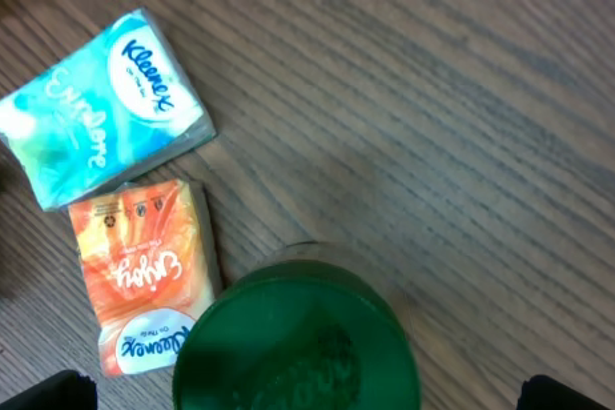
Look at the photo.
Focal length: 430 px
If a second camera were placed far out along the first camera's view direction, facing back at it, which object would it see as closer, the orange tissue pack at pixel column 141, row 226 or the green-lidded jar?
the orange tissue pack
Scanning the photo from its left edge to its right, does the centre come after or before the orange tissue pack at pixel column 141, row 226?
after
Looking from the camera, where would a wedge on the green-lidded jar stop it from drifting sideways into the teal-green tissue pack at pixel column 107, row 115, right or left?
left
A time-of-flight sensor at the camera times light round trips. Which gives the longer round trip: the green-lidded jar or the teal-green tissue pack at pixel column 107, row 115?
the teal-green tissue pack
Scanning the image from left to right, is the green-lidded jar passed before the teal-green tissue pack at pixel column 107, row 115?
no
